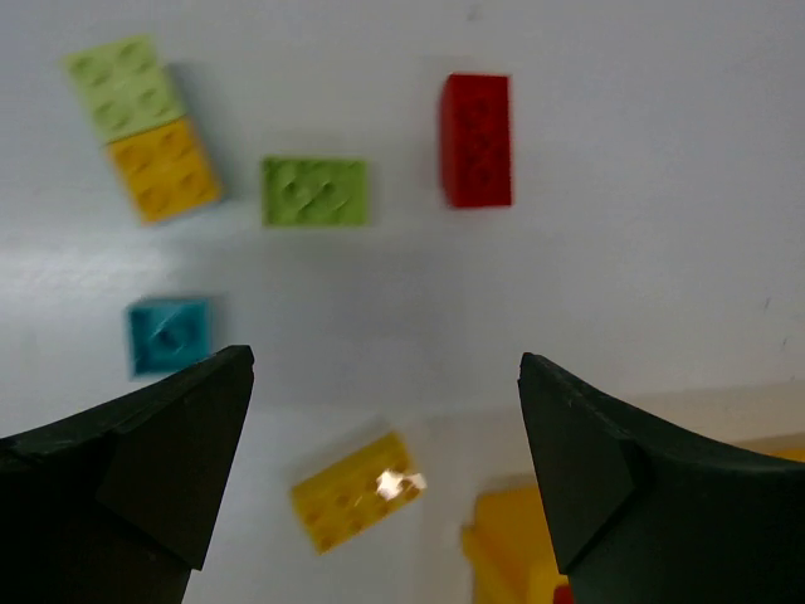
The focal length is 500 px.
Input: An arrow in the image starts at the small teal brick @ <169, 330> and ends at the red lego @ <473, 113>. Ignoring vertical movement, which way does it point, left or right?
A: right
B: left
Output: A
Input: Because of the small teal brick @ <169, 330>, which side of the frame is the risky lane, right or left?
A: left
B: right
Output: A
Input: A vertical line starts at the photo's centre and slides sideways. To reach a side edge without ever crossing the green brick @ <121, 82>, which way should it slide, left or right?
A: left
B: right
Output: B
Input: Which side edge of the image, left or right, would the green brick @ <121, 82> reach first if pushed sideways along the shortest route out?
A: left
B: right
Output: A
Input: Which direction, right or left, must x grow across the image so that the yellow brick @ <160, 162> gets a smaller x than the red lego @ <473, 113>?
A: right
B: left
Output: A
